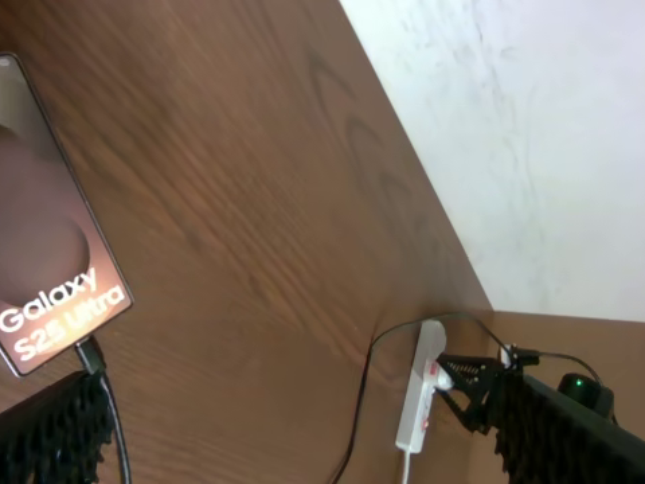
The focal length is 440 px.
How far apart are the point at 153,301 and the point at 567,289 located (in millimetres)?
920

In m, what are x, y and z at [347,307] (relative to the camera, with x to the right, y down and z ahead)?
(0.030, 0.080, 0.536)

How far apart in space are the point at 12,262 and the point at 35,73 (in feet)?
0.360

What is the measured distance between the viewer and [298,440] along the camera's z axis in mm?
461

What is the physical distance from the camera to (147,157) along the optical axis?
30.6 centimetres

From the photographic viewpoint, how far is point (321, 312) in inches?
19.37

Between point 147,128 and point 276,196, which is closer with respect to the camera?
point 147,128

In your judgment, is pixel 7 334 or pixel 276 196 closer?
pixel 7 334

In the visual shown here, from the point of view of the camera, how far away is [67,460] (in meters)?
0.084

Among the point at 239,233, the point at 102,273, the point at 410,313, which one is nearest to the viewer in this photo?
the point at 102,273

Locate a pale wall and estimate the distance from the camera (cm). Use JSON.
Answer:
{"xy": [550, 135], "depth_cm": 59.8}

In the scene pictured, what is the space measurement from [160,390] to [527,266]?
0.815 m

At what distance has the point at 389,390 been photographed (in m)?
0.639

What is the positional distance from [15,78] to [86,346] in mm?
159

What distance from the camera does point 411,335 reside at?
2.316 ft

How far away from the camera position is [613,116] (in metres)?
0.544

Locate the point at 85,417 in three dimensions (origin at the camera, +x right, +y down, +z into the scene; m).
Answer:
(-0.050, 0.037, 0.091)

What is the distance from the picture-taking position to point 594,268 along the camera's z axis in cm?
85.4
